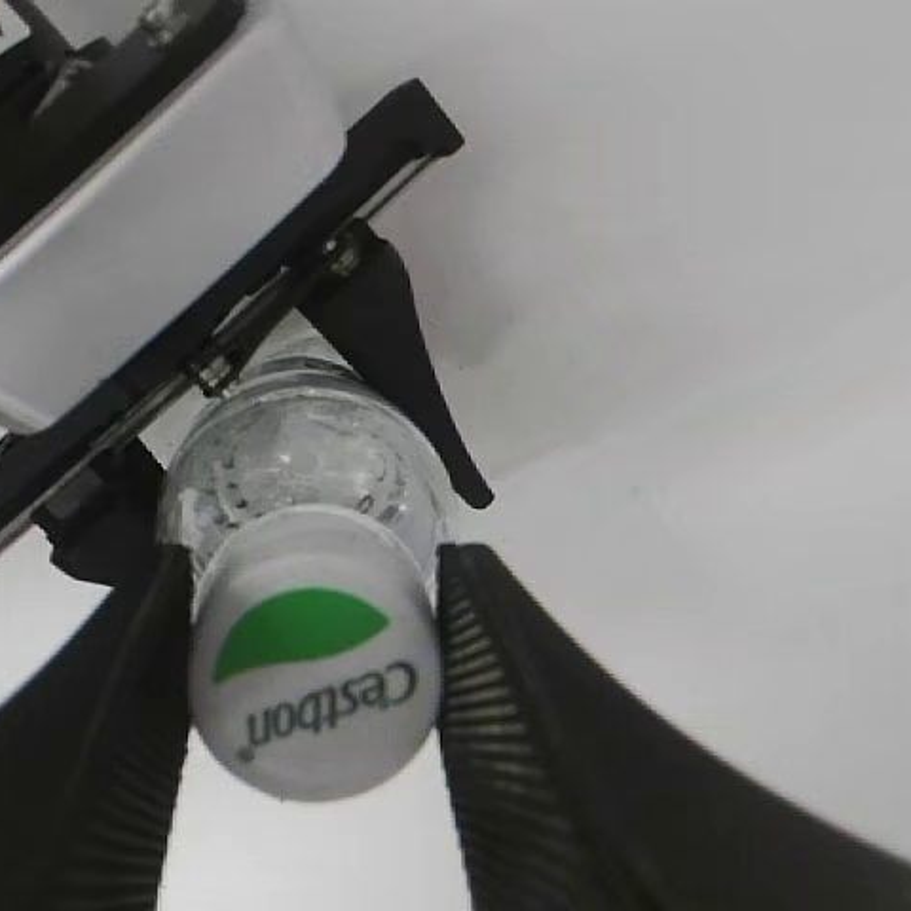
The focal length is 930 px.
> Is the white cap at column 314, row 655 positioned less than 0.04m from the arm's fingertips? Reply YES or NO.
YES
